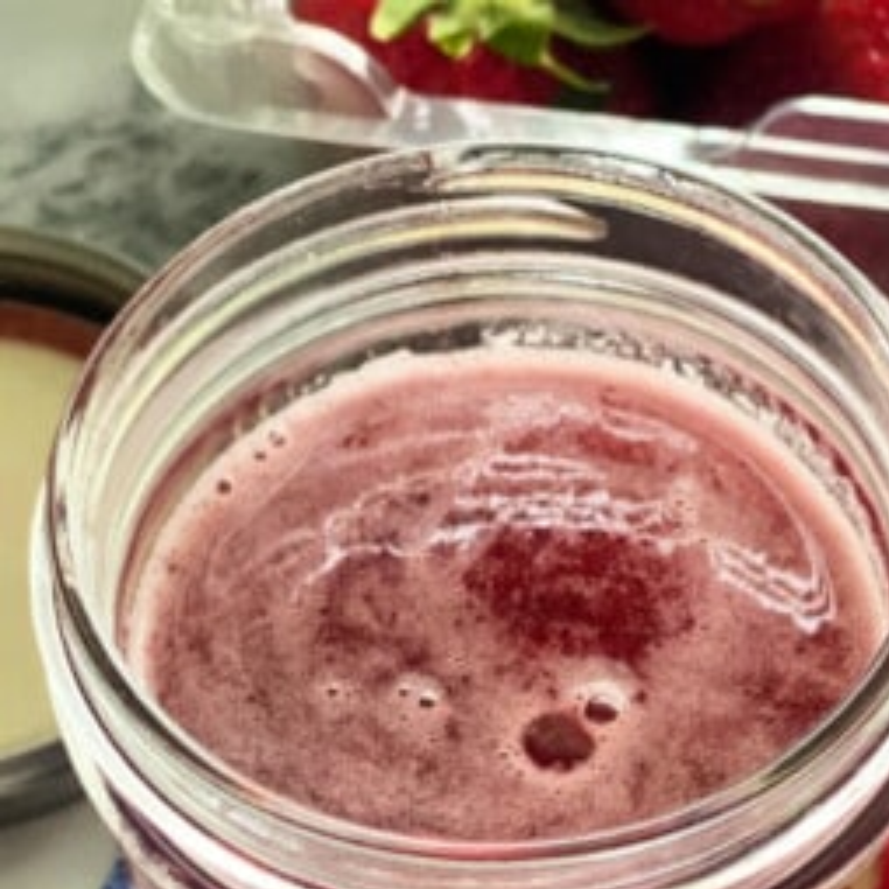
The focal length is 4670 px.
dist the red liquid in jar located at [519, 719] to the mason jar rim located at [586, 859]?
37 mm
